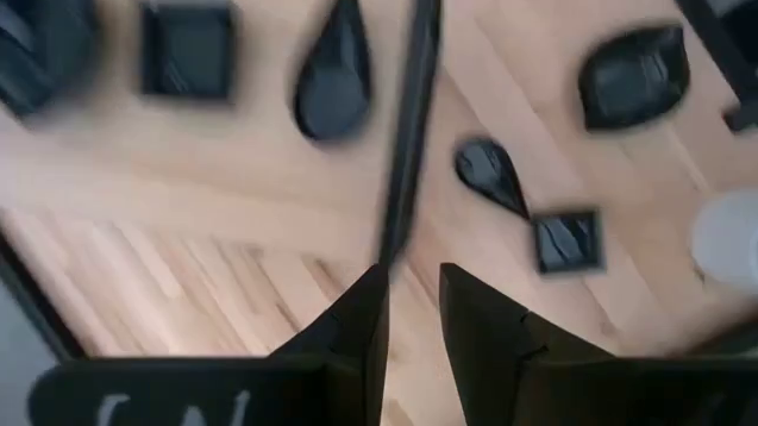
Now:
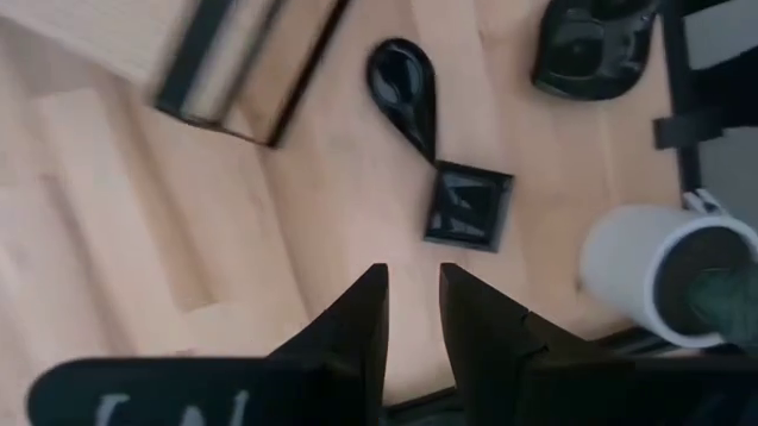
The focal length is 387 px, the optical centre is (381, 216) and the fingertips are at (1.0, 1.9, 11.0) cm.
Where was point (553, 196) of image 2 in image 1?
[645, 209]
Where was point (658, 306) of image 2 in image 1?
out of view
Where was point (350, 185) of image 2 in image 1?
[469, 251]
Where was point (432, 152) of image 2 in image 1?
[524, 209]
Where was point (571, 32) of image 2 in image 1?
[608, 77]
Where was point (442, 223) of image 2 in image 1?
[551, 260]
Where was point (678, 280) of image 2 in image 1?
out of view
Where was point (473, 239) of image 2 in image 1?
[582, 265]
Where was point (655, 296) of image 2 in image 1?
out of view
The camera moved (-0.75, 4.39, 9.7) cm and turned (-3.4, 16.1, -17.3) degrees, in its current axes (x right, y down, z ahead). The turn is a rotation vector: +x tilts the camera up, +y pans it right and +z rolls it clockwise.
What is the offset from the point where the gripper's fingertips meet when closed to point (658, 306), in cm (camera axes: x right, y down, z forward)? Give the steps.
Match in image 1: out of view, so can't triangulate
Estimated depth ≈ 26.2 cm
Right of the camera ≈ 19.0 cm
Down from the camera ≈ 6.2 cm
Offset = (right, down, depth) - fingertips = (19.0, 6.2, 26.2) - (1.0, 1.9, 11.0) = (18.0, 4.3, 15.2) cm
If I closed now, would that point be between the fingertips? no
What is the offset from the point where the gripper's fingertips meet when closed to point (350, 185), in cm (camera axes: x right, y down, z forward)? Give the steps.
Match in image 1: (469, 251)
Lens distortion: small
With the camera's turn undone = (469, 251) rotated by (3.4, -16.1, 17.3) degrees = (350, 235)
Parallax in y = 235 - 185 = 50 px
Pixels from centre = 235 - 216 = 19 px
Depth = (focal length · move down - pixels from centre · move ahead) / parallax = (387 · 4.39 - 19 · 9.7) / 50 = (1698.93 - 184.3) / 50 = 1514.63 / 50 = 30.3 cm
Right of the camera = (x - centre x) · depth / focal length = (350 - 381) · 30.3 / 387 = -2.4 cm
Down from the camera = (y - centre y) · depth / focal length = (185 - 216) · 30.3 / 387 = -2.4 cm
Offset = (right, down, depth) - fingertips = (-2.4, -2.4, 30.3) - (1.0, 1.9, 11.0) = (-3.4, -4.3, 19.3) cm
If I closed now, would that point be between the fingertips? no
